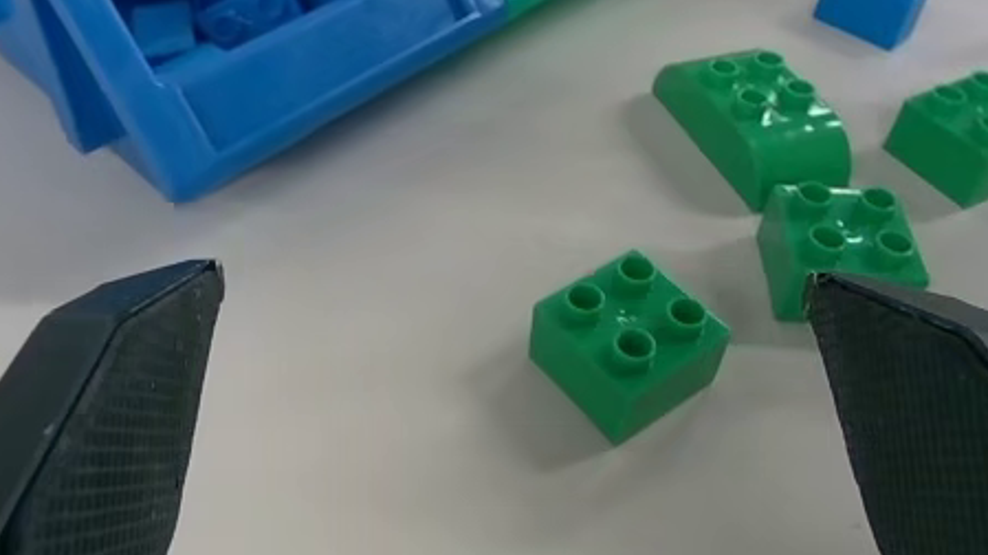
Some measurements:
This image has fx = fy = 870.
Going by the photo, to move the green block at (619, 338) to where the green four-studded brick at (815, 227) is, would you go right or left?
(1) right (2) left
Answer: 1
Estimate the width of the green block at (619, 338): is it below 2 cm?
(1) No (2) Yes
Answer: 1
